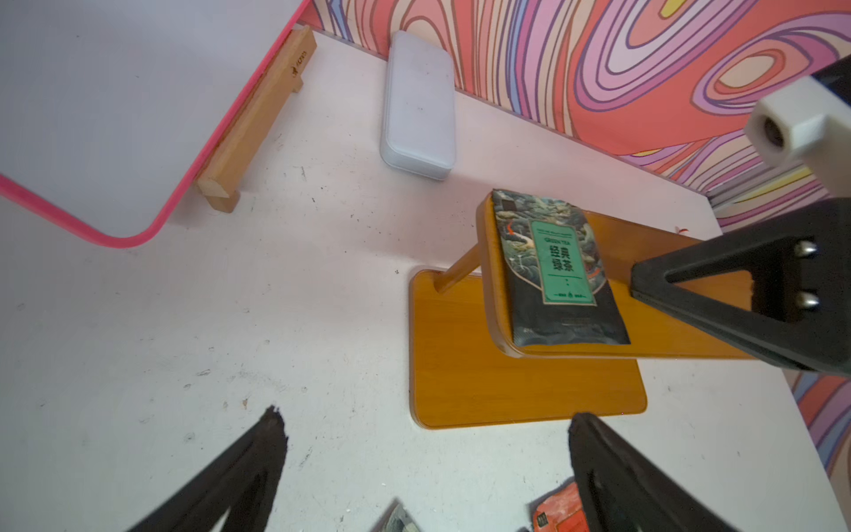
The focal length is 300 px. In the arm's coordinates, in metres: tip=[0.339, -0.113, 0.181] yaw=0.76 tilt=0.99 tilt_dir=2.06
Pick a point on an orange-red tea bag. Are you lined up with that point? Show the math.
Orange-red tea bag: at (555, 511)
Going straight down, the gripper lands at: (345, 426)
Gap right in the image ≈ 0.192 m
Gap up in the image ≈ -0.065 m
Image right, in the arm's axes = (cos(yaw), sin(yaw)) = (cos(0.76), sin(0.76)) = (0.725, 0.689)
Image up, in the arm's axes = (-sin(yaw), cos(yaw)) = (-0.689, 0.725)
Move = gap right · image right + gap up · image up = 0.192 · (0.725, 0.689) + (-0.065) · (-0.689, 0.725) = (0.184, 0.085) m
Goal = tip + move = (0.339, -0.113) + (0.184, 0.085) = (0.523, -0.028) m
Length of the move = √(0.184² + 0.085²) = 0.203 m
Lined up (within 0.02 m)? 0.203 ≥ 0.02, so no
